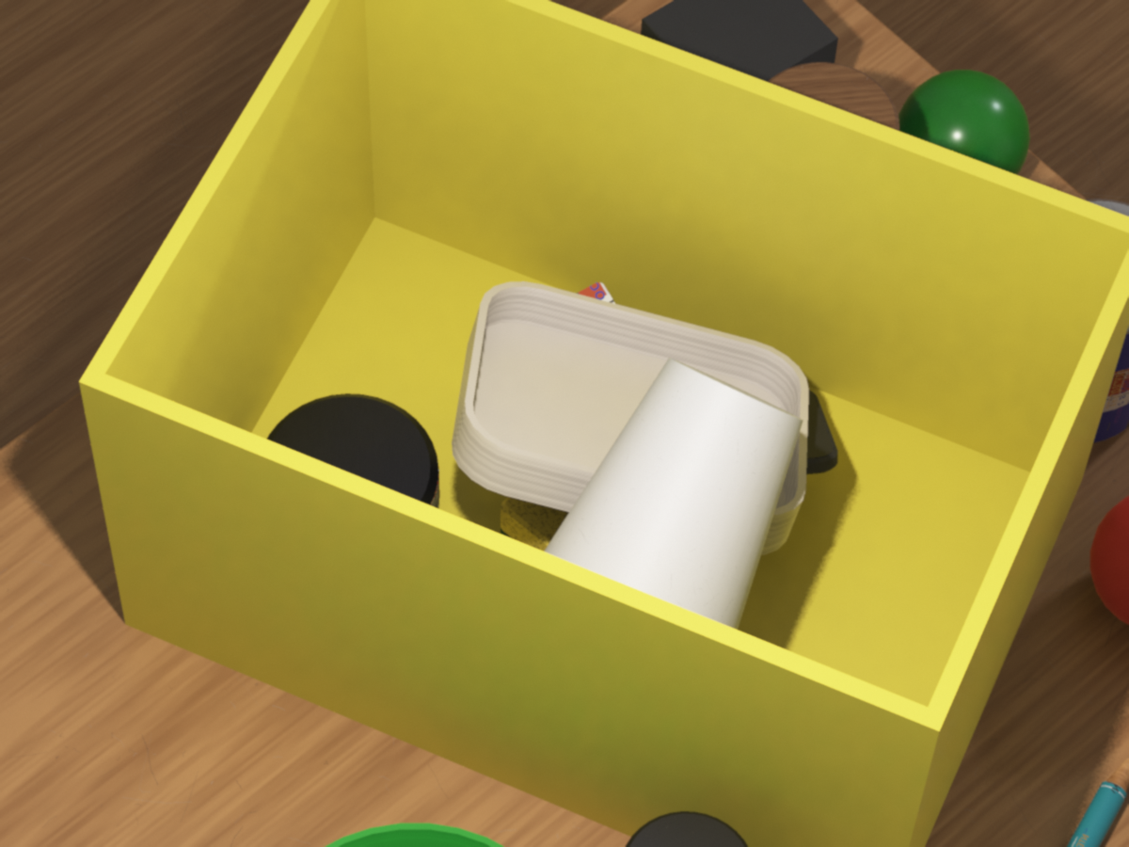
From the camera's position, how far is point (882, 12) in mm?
2727

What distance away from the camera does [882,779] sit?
1.434 metres

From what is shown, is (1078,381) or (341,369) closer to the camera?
(1078,381)

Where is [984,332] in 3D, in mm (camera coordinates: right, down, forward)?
(192, -41, 1606)

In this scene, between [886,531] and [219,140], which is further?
[219,140]

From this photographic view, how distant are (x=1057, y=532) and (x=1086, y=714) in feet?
0.296

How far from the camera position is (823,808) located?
4.857 ft

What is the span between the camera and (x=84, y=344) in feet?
8.398

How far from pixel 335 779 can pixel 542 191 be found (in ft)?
0.969

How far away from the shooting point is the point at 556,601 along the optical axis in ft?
4.684

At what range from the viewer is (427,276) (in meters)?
1.736

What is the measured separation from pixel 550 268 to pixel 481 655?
0.930ft

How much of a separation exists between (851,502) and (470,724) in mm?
232

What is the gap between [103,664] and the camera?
1629mm

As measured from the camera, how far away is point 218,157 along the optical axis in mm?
1507

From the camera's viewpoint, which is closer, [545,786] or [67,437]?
[545,786]

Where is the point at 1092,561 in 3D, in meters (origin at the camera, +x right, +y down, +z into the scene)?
(0.244, 0.064, 1.627)
